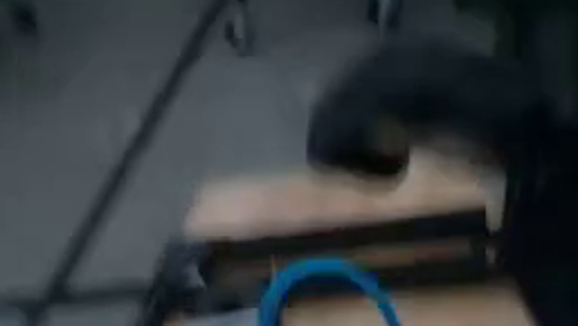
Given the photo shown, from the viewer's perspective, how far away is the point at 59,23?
3.66 metres

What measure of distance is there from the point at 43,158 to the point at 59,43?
3.323 feet

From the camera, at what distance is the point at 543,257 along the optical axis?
19.7 cm

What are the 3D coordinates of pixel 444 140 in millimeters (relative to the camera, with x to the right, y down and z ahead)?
(38, -5, 178)

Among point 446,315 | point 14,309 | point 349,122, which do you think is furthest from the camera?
point 14,309

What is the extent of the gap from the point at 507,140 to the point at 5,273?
6.912ft

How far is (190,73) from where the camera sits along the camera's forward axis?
2.75m

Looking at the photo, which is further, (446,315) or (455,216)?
(455,216)

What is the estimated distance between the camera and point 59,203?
7.547 ft

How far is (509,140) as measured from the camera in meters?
0.18

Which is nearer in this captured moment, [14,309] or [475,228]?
[475,228]

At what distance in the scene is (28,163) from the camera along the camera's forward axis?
2.60m

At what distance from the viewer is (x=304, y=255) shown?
0.61m

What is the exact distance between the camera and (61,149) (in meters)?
2.60

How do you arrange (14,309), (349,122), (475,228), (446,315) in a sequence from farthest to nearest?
(14,309) → (475,228) → (446,315) → (349,122)

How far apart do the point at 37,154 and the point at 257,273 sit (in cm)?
220.2

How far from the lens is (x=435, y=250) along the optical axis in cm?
56.3

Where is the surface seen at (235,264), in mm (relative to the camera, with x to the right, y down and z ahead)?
(-45, 88, 626)

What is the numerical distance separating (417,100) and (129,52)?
9.938 ft

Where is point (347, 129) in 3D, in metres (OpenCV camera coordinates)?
(0.014, -0.008, 0.175)

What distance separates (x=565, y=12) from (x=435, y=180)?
448 millimetres
